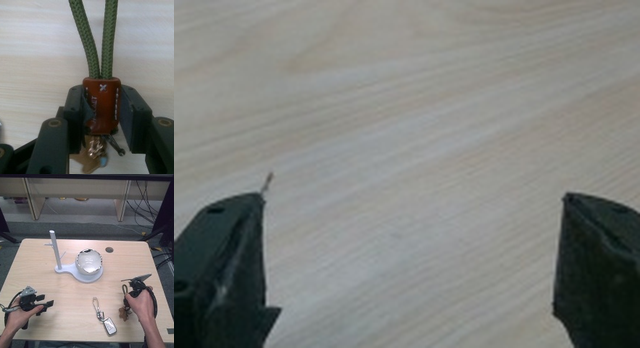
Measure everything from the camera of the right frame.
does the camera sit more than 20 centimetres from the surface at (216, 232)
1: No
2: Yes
1: No
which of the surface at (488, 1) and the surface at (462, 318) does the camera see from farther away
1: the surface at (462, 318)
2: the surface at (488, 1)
2: the surface at (488, 1)
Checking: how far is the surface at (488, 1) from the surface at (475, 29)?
2.2 centimetres.
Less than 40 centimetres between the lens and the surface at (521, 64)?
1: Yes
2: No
1: Yes
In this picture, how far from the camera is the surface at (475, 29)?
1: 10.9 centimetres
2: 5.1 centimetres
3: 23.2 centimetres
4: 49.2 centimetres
3: 23.2 centimetres
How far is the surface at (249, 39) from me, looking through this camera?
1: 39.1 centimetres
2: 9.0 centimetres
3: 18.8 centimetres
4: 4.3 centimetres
3: 18.8 centimetres
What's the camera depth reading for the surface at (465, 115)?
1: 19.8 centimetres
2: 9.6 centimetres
1: 19.8 centimetres
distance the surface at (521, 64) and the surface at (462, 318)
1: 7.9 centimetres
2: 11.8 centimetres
2: 11.8 centimetres
